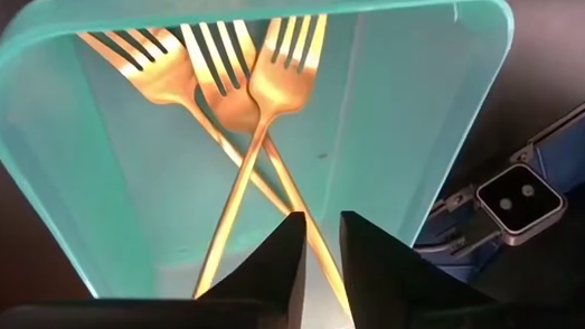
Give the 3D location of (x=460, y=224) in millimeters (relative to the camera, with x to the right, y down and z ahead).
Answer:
(131, 47, 285)

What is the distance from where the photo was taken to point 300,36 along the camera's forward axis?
0.448ft

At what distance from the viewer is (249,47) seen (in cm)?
13.6

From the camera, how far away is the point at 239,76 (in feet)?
0.461

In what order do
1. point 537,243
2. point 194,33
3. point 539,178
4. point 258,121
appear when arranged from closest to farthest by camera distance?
point 194,33 → point 258,121 → point 539,178 → point 537,243

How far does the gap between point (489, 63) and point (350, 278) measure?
7.3 cm

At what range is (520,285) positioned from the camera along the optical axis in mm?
472

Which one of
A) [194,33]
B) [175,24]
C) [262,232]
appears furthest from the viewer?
[262,232]

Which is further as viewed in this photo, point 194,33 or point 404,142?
point 404,142

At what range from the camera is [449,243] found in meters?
0.283

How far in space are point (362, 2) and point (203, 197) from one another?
0.443 feet

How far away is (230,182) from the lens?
0.610 ft

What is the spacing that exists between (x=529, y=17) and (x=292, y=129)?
0.142 metres

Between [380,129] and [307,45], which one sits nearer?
[307,45]

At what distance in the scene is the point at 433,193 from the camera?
142 millimetres

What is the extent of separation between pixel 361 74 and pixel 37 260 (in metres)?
0.183

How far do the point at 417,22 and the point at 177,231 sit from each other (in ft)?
0.503

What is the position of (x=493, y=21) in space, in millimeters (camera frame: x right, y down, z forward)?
(54, -38, 97)

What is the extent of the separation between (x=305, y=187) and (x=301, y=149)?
32 mm

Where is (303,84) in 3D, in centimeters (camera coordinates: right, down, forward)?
(0.4, -3.2, 14.5)

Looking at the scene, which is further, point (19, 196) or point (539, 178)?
point (539, 178)

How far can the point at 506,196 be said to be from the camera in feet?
0.872

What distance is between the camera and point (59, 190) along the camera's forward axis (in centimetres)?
8.7
